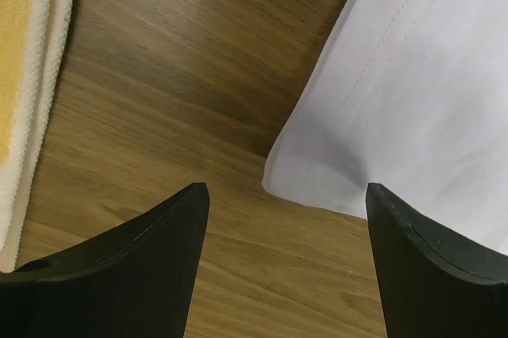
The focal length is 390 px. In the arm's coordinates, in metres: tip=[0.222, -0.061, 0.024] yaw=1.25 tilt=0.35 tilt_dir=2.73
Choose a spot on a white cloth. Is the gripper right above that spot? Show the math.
White cloth: at (463, 90)
Spot straight below the gripper: (285, 176)
Gap right in the image ≈ 0.066 m
Gap up in the image ≈ 0.037 m
Image right, in the arm's axes = (cos(yaw), sin(yaw)) = (cos(1.25), sin(1.25)) = (0.315, 0.949)
Image up, in the arm's axes = (-sin(yaw), cos(yaw)) = (-0.949, 0.315)
Move = gap right * image right + gap up * image up = 0.066 * (0.315, 0.949) + 0.037 * (-0.949, 0.315) = (-0.014, 0.074) m
Target = tip + move = (0.222, -0.061) + (-0.014, 0.074) = (0.208, 0.013) m
Distance to move = sqrt((-0.014)^2 + 0.074^2) = 0.075 m
Lined up (within 0.02 m)? 0.075 >= 0.02, so no
